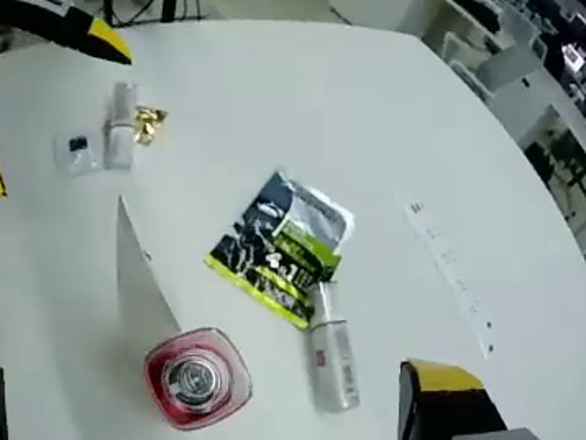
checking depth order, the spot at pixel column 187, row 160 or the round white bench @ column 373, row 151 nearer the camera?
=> the spot at pixel column 187, row 160
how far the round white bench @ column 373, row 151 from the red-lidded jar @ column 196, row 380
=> about 45.1 centimeters
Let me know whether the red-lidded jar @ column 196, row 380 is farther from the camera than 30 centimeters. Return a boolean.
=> false
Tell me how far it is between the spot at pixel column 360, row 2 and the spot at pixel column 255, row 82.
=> about 245.6 centimeters
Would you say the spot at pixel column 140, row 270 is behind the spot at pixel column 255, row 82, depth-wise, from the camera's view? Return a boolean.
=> false
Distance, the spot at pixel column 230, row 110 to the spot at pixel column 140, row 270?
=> about 36.7 centimeters
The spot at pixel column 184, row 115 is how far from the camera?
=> about 41.7 centimeters
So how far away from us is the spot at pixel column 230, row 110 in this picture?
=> about 45.1 centimeters
